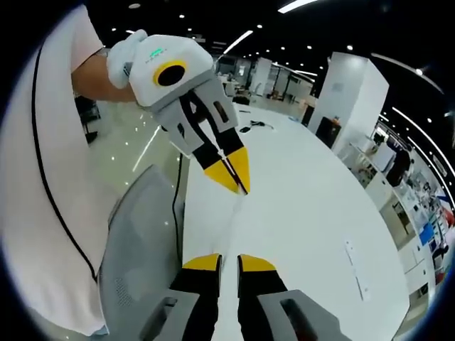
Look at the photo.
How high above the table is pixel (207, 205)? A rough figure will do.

approx. 0 inches

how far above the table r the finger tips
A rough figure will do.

approx. 10 inches

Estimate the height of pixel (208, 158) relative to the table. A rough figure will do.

approx. 11 inches

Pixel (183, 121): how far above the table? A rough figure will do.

approx. 12 inches

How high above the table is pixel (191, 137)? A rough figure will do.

approx. 12 inches

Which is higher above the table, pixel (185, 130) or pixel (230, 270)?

pixel (185, 130)

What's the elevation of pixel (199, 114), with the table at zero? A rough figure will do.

approx. 12 inches

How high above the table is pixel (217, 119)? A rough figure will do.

approx. 12 inches

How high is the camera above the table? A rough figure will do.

approx. 15 inches

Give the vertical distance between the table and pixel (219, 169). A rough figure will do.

approx. 11 inches

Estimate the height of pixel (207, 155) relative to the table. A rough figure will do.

approx. 11 inches

